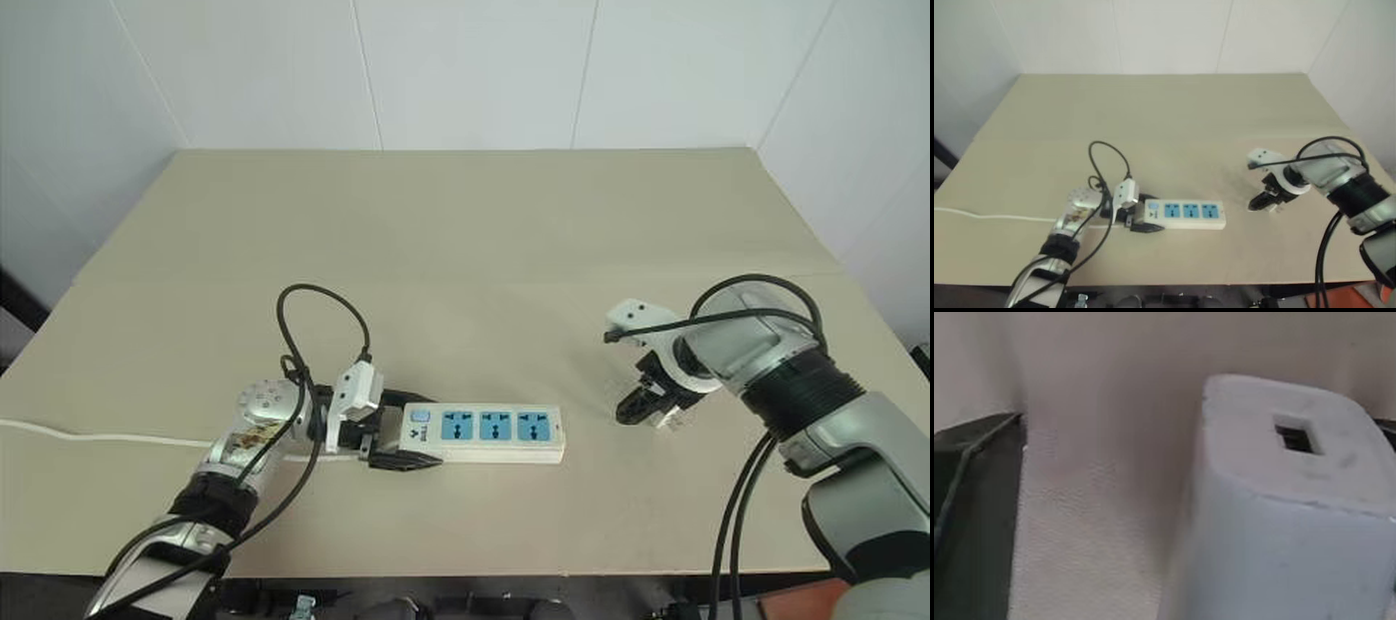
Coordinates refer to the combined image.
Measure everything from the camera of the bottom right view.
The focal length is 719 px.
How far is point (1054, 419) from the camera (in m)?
0.110
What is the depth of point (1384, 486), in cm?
7.7
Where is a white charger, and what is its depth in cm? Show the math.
Position in the image: (1288, 555)
Edges: (1177, 572), (1385, 614)
Size in pixels = sqrt((1385 - 1177)**2 + (614 - 572)**2) = 212 px
Physical size ~ 2.3 cm
Distance from the camera = focal length * physical size / size in pixels = 719 * 2.3 / 212 = 7.8 cm
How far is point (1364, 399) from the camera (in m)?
0.106
